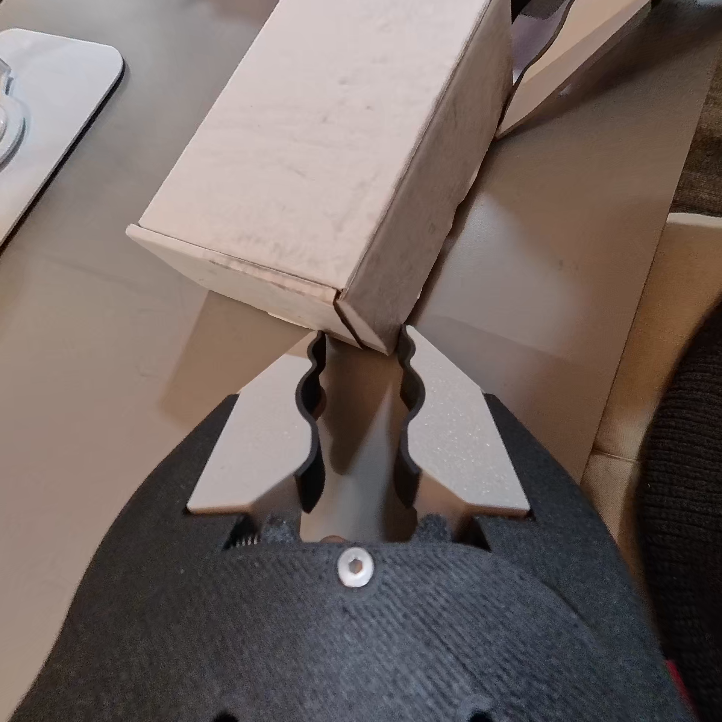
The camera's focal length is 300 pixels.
(1) Measure how far the grey worktop at (78, 351) and the closed white mailer box at (324, 168) are from each other. In m, please. Roughly is fine. Tell me briefly.
Solution: Best guess: 0.18 m.
(2) Checking: how far is the closed white mailer box at (324, 168) from my camera right now? In m, please. Roughly is fine. Tell me briefly.
Solution: Estimated at 0.11 m.
(3) Pixel (67, 204) or the grey worktop at (78, 351): which one is farther away from the camera? Tell me briefly.
Solution: Pixel (67, 204) lies farther out.
